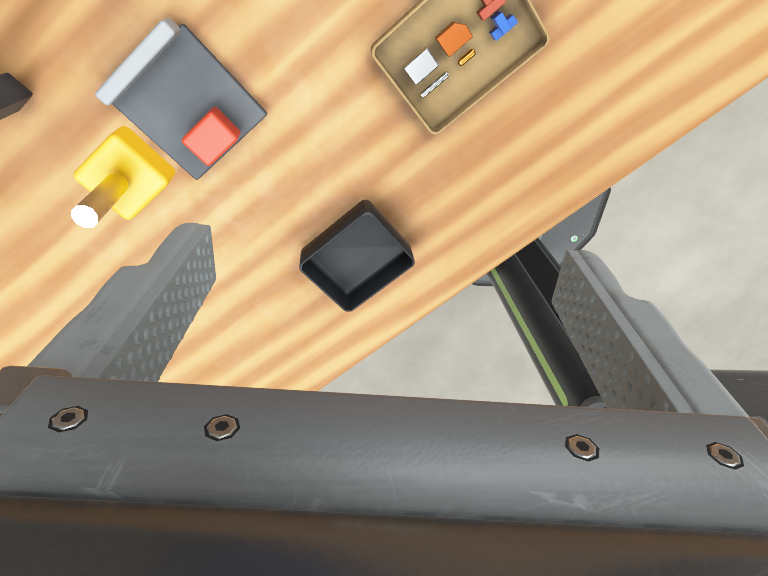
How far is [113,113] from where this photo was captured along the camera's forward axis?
0.57 meters

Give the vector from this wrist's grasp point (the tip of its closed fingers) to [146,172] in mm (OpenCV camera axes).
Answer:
(-175, -77, 208)

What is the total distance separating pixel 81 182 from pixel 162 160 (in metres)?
0.06

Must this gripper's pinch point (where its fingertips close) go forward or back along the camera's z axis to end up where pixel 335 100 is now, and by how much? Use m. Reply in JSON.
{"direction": "forward", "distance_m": 0.417}

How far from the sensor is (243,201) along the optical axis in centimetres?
63.5

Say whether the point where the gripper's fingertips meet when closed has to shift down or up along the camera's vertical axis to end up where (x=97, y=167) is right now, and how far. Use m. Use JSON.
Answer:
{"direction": "up", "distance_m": 0.079}

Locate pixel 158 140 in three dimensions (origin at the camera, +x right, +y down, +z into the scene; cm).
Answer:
(-25.7, -16.8, 57.7)

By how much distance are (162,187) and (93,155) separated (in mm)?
49

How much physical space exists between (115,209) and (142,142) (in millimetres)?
55

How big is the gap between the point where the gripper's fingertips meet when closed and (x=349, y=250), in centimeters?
52.3

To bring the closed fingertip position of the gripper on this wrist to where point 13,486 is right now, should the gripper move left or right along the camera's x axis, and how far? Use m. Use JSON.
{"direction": "left", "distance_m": 0.045}

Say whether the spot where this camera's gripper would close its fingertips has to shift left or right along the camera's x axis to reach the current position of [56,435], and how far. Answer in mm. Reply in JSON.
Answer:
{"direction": "left", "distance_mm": 44}

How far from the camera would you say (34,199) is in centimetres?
60.9

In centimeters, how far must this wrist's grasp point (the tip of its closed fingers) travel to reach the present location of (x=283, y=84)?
47.3

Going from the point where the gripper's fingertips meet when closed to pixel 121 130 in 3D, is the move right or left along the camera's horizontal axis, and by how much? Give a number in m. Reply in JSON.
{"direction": "left", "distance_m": 0.192}

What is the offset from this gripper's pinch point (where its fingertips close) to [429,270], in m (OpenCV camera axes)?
(0.063, -0.017, 0.551)

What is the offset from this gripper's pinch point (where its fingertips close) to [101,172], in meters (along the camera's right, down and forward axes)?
(-0.207, -0.076, 0.205)

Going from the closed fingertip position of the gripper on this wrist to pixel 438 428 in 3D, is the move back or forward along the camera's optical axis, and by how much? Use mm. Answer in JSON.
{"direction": "back", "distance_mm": 91}

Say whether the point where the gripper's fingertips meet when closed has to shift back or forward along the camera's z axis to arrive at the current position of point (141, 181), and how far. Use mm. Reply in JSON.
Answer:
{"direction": "forward", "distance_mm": 211}

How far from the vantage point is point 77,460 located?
0.06 m
